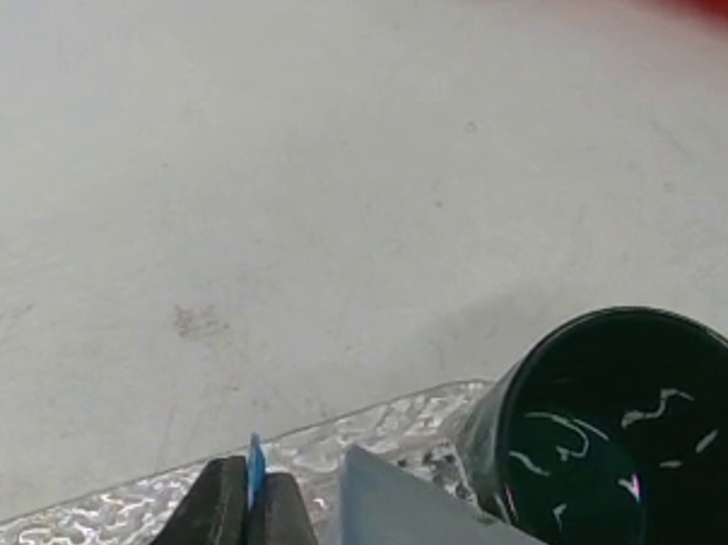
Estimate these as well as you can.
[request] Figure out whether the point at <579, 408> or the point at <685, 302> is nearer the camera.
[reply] The point at <579, 408>
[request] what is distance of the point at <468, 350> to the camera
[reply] 0.358 m
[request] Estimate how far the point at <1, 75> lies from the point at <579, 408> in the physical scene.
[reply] 0.248 m
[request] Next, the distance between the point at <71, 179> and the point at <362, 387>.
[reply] 0.133 m
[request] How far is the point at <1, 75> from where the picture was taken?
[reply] 0.364 m
